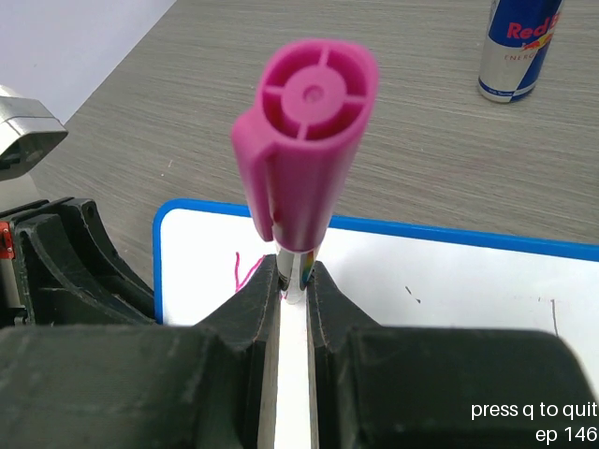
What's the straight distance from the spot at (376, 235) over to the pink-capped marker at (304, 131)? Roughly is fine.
My estimate is 0.14 m.
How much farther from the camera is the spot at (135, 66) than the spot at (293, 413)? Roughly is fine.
It's 0.37 m farther away.
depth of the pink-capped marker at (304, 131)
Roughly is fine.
The camera is 0.05 m from the pink-capped marker at (304, 131).
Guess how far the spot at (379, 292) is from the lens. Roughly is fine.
Estimated at 0.18 m.
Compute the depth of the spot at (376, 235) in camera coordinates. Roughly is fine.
Its depth is about 0.18 m.
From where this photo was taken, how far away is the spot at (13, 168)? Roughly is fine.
About 0.20 m from the camera.
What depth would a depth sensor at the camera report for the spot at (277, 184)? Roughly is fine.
The camera is 0.06 m from the spot at (277, 184).
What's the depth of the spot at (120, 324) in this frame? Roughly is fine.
The camera is 0.21 m from the spot at (120, 324).
